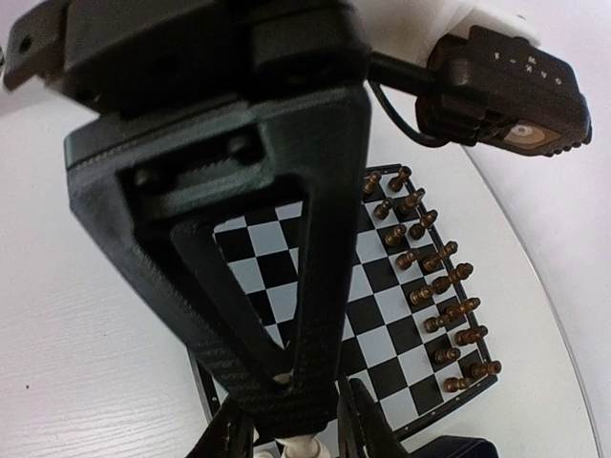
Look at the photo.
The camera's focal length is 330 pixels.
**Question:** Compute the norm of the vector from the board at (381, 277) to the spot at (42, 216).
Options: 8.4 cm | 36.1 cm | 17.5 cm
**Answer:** 36.1 cm

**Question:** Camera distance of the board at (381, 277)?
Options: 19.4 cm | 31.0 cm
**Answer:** 31.0 cm

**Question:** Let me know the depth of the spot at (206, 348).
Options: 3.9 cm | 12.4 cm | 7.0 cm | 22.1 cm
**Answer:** 7.0 cm

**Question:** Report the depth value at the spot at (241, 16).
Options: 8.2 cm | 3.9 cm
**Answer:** 3.9 cm

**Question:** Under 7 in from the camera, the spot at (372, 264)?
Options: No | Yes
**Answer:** No

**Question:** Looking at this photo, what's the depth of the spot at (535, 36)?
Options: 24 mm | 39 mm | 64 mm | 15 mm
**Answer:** 64 mm

